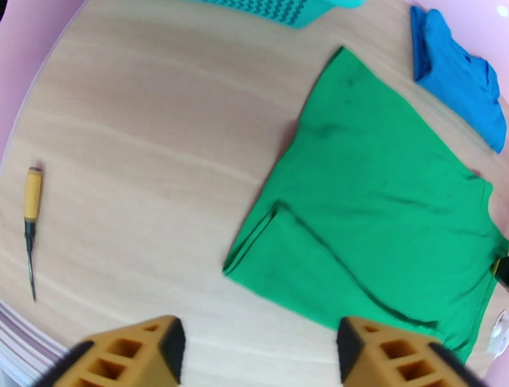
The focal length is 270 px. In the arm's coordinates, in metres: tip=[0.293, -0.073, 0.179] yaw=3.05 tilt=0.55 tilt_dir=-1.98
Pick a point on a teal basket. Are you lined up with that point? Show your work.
Teal basket: pixel (296, 14)
Spot straight below the gripper: (225, 255)
Gap right in the picture ≈ 0.065 m
Gap up in the picture ≈ 0.259 m
Picture right, in the arm's axes = (cos(yaw), sin(yaw)) = (cos(3.05), sin(3.05)) = (-0.996, 0.091)
Picture up, in the arm's axes = (-sin(yaw), cos(yaw)) = (-0.091, -0.996)
Move = gap right × picture right + gap up × picture up = 0.065 × (-0.996, 0.091) + 0.259 × (-0.091, -0.996) = (-0.088, -0.252) m
New position = tip + move = (0.293, -0.073) + (-0.088, -0.252) = (0.205, -0.325) m
Distance to move = √((-0.088)² + (-0.252)²) = 0.267 m
Lined up (within 0.02 m)? 0.267 ≥ 0.02, so no
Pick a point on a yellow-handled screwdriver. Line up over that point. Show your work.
Yellow-handled screwdriver: pixel (34, 177)
Spot straight below the gripper: (225, 255)
Gap right in the picture ≈ -0.220 m
Gap up in the picture ≈ 0.075 m
Picture right, in the arm's axes = (cos(yaw), sin(yaw)) = (cos(3.05), sin(3.05)) = (-0.996, 0.091)
Picture up, in the arm's axes = (-sin(yaw), cos(yaw)) = (-0.091, -0.996)
Move = gap right × picture right + gap up × picture up = -0.220 × (-0.996, 0.091) + 0.075 × (-0.091, -0.996) = (0.212, -0.095) m
New position = tip + move = (0.293, -0.073) + (0.212, -0.095) = (0.505, -0.168) m
Distance to move = √(0.212² + (-0.095)²) = 0.232 m
Lined up already (within 0.02 m)? 0.232 ≥ 0.02, so no
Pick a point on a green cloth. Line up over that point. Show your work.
Green cloth: pixel (368, 223)
Spot straight below the gripper: (225, 255)
Gap right in the picture ≈ 0.160 m
Gap up in the picture ≈ 0.030 m
Picture right, in the arm's axes = (cos(yaw), sin(yaw)) = (cos(3.05), sin(3.05)) = (-0.996, 0.091)
Picture up, in the arm's axes = (-sin(yaw), cos(yaw)) = (-0.091, -0.996)
Move = gap right × picture right + gap up × picture up = 0.160 × (-0.996, 0.091) + 0.030 × (-0.091, -0.996) = (-0.162, -0.015) m
New position = tip + move = (0.293, -0.073) + (-0.162, -0.015) = (0.131, -0.088) m
Distance to move = √((-0.162)² + (-0.015)²) = 0.163 m
Lined up already (within 0.02 m)? 0.163 ≥ 0.02, so no
